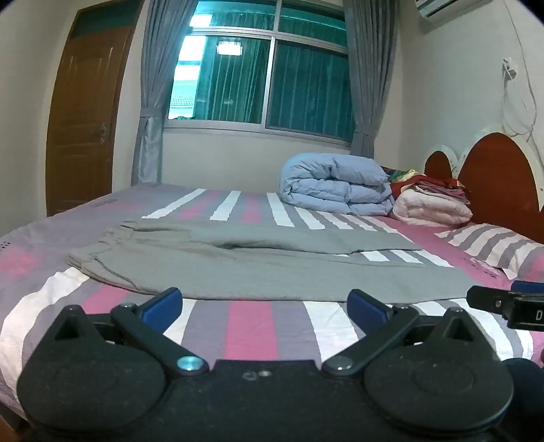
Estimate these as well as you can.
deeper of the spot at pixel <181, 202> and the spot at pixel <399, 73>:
the spot at pixel <399, 73>
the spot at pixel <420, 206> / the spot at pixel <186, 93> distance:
186.3 centimeters
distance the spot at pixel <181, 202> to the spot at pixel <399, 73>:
212.8 centimeters
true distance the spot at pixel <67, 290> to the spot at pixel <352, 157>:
111.2 centimeters
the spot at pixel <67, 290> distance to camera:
26.3 centimeters
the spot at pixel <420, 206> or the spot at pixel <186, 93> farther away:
the spot at pixel <186, 93>
